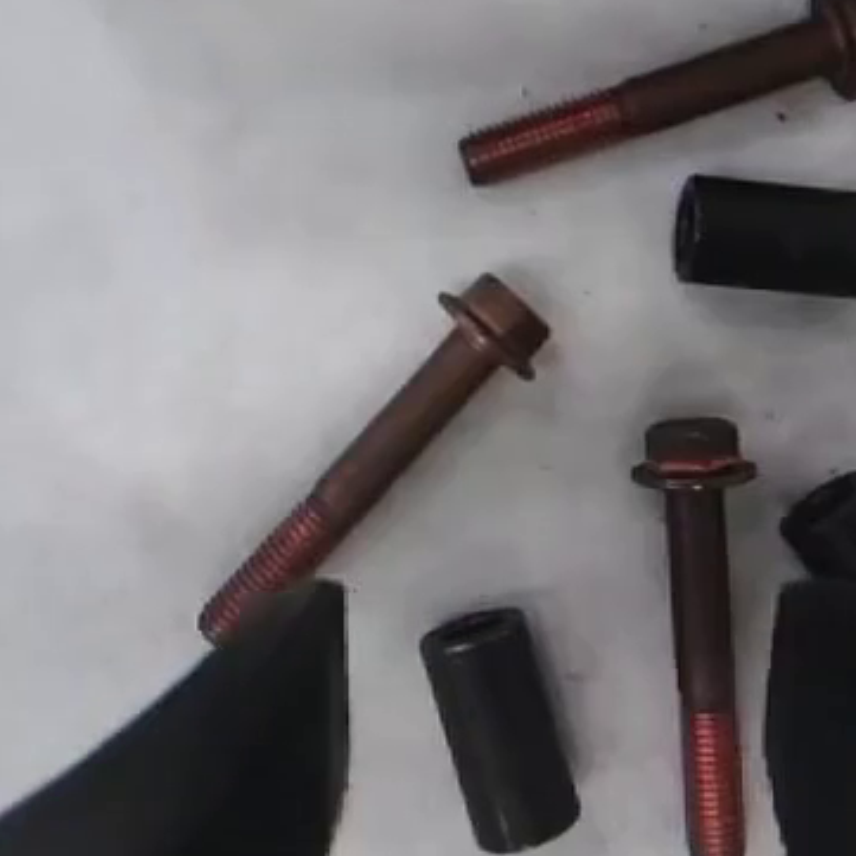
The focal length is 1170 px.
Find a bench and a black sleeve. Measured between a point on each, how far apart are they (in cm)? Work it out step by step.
Bench: at (24, 307), depth ~ 19.1 cm
Black sleeve: at (499, 726), depth ~ 18.3 cm
Difference across the image ~ 10.1 cm
Depth difference = 19.1 - 18.3 = 0.8 cm
Total distance = sqrt(difference across the image**2 + depth difference**2) = sqrt(10.1**2 + 0.8**2) = 10.1 cm
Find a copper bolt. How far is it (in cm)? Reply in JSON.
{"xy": [700, 641], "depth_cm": 19.1}
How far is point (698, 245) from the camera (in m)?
0.185
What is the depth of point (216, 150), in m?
0.193
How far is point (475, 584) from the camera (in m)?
0.197
